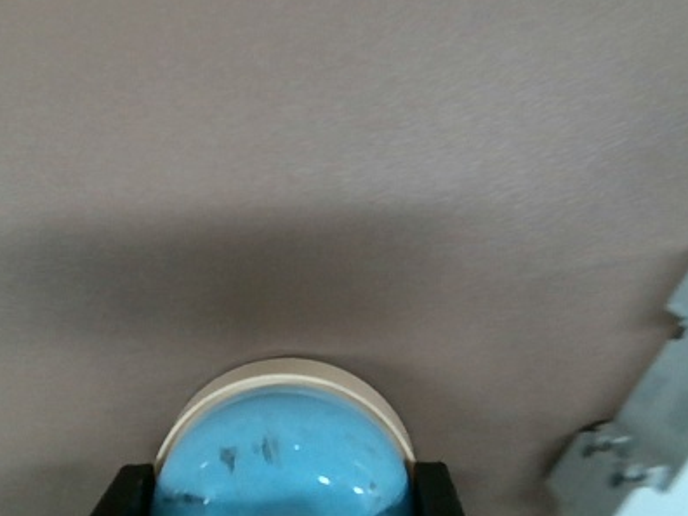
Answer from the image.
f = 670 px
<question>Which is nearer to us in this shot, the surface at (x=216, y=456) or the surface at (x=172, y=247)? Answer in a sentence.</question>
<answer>When the surface at (x=216, y=456) and the surface at (x=172, y=247) are compared by distance to the camera, the closer is the surface at (x=216, y=456).</answer>
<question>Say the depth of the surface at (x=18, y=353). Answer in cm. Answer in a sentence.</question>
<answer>The distance from the camera to the surface at (x=18, y=353) is 16.6 cm.</answer>
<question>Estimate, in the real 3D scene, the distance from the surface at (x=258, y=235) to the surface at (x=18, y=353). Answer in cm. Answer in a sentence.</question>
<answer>The surface at (x=18, y=353) lies at a distance from the surface at (x=258, y=235) of about 6.7 cm.</answer>
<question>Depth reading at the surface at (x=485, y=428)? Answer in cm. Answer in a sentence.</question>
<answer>From the lens, the surface at (x=485, y=428) is about 16.5 cm away.</answer>
